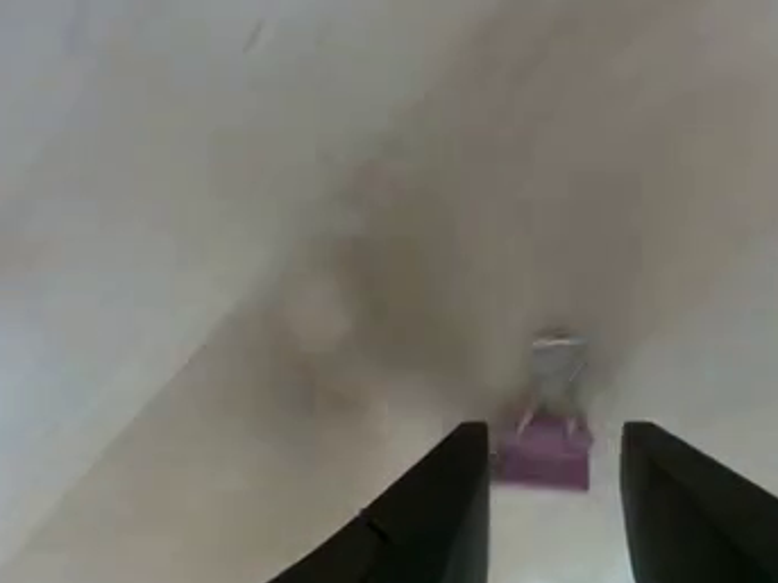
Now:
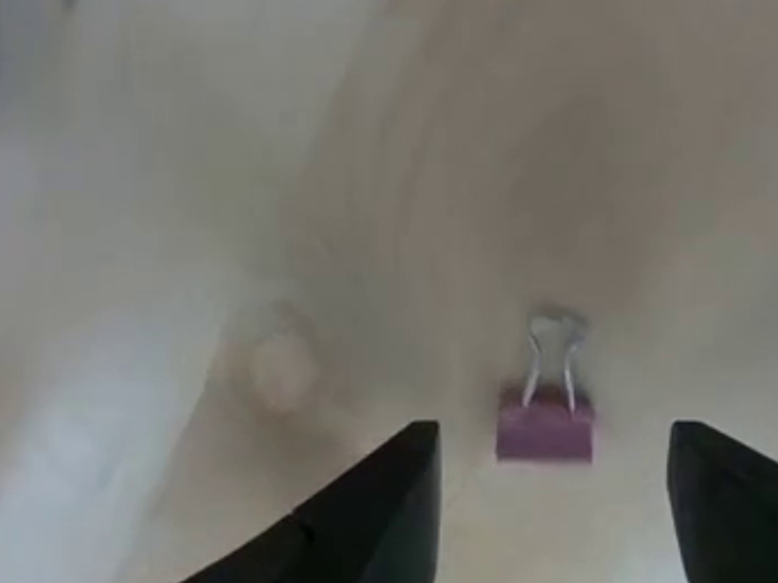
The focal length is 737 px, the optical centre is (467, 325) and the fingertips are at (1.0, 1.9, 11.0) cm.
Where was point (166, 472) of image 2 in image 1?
[151, 405]
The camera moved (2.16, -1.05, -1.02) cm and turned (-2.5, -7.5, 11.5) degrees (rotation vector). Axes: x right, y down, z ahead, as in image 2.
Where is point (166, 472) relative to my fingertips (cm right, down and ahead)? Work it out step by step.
In image 1: (151, 405)
Lens distortion: small
Without the rotation = (151, 405) rotated by (2.5, 7.5, -11.5) degrees = (278, 419)
Disparity in x = 278 − 166 = 112 px
Pixels from centre = 278 − 467 = -189 px
Depth = (focal length × move right − pixels from centre × move ahead) ÷ disparity = (737 × 2.16 − (-189) × (-1.02)) ÷ 112 = (1591.92 − 192.78) ÷ 112 = 1399.14 ÷ 112 = 12.5 cm
Right of the camera = (x − centre x) × depth ÷ focal length = (166 − 467) × 12.5 ÷ 737 = -5.1 cm
Down from the camera = (y − centre y) × depth ÷ focal length = (472 − 325) × 12.5 ÷ 737 = 2.5 cm
From the fingertips = (right, down, depth) − fingertips = (-5.1, 2.5, 12.5) − (1.0, 1.9, 11.0) = (-6.1, 0.6, 1.5) cm
Would the fingertips close on that exact spot? no
